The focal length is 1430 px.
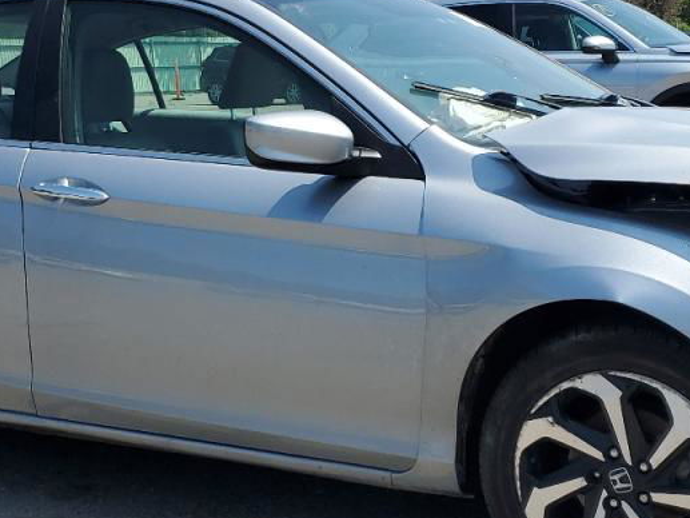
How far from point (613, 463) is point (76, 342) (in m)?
1.69

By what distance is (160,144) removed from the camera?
14.1ft

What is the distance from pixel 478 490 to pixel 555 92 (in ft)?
4.55

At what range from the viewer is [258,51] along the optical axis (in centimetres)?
421

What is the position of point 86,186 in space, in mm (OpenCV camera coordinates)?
(-775, -217, 4294)

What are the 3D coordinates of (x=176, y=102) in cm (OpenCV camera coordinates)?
(-51, -47, 436)

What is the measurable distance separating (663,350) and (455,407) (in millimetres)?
599

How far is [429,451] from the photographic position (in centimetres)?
385

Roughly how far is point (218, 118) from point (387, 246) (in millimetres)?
744

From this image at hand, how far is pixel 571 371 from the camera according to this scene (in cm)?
357

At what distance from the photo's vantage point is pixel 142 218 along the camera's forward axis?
13.7ft

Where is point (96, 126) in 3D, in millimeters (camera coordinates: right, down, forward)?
(-765, -408, 4432)

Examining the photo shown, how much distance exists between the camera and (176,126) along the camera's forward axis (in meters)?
4.31

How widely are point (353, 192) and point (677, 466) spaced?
113 cm

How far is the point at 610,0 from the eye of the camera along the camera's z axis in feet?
45.9

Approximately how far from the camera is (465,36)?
484cm

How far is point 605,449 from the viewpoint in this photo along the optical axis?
3.56 m

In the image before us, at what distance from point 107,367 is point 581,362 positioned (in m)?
1.50
